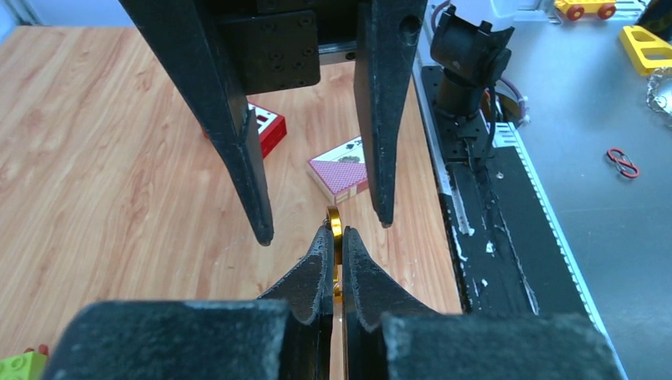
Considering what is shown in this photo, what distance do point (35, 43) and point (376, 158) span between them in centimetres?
77.1

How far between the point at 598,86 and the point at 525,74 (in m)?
0.116

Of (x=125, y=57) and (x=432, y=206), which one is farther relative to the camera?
(x=125, y=57)

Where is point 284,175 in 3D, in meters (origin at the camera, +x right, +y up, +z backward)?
(-0.065, 0.019, -0.466)

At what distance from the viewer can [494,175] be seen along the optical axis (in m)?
0.461

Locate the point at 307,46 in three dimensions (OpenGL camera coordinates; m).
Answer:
(-0.012, 0.061, -0.155)

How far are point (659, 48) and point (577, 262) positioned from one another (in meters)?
0.481

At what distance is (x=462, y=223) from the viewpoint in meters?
0.425

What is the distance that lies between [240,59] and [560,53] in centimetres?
66.7

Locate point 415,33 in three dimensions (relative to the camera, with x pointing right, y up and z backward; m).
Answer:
(0.027, 0.054, -0.123)

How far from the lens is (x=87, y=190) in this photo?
0.451m

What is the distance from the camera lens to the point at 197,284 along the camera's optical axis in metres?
0.380

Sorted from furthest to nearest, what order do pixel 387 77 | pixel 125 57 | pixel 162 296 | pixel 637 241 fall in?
pixel 125 57 > pixel 637 241 > pixel 162 296 > pixel 387 77

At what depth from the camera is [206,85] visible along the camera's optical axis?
0.396ft

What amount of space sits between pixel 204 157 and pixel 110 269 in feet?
0.566

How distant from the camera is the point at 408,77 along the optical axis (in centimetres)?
13.1

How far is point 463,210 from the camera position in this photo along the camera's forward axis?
43.5 centimetres

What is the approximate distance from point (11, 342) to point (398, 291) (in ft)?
1.420

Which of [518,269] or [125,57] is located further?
[125,57]

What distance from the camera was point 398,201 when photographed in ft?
1.453

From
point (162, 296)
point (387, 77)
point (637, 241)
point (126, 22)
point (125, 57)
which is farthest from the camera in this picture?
point (126, 22)

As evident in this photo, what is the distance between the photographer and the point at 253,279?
0.383 m
